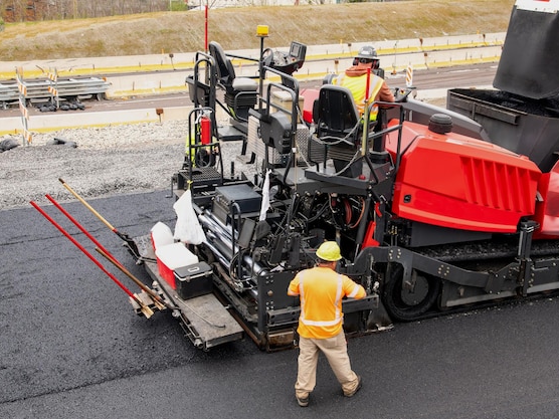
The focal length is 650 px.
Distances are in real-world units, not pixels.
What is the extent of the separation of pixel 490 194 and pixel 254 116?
246 centimetres

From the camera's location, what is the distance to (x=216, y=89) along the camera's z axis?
25.8ft

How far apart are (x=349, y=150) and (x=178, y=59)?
23191 millimetres

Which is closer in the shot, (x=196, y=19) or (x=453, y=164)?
(x=453, y=164)

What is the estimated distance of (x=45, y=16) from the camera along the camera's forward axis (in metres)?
36.0

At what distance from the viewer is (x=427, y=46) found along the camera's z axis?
107 feet

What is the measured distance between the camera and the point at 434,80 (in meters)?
24.2

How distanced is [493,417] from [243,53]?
2539 cm

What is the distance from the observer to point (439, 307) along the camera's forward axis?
664cm

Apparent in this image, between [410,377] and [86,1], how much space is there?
35734 mm

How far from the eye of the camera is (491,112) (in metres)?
7.53

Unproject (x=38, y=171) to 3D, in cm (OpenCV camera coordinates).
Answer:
(-420, -67, 1149)

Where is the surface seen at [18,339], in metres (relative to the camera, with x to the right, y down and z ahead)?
(-2.42, 1.20, 6.11)

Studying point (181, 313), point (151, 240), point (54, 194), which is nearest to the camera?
point (181, 313)

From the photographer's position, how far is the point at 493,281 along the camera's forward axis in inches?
259

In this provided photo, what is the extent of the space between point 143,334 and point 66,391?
39.9 inches

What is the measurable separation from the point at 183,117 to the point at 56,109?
4945mm

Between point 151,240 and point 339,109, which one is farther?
point 151,240

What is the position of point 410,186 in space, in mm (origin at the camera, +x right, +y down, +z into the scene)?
(1244, -219, 6164)

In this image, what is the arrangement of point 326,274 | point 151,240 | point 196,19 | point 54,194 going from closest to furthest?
point 326,274, point 151,240, point 54,194, point 196,19

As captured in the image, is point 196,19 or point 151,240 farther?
point 196,19

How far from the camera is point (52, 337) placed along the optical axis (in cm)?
614

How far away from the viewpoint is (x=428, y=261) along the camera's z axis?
20.5 ft
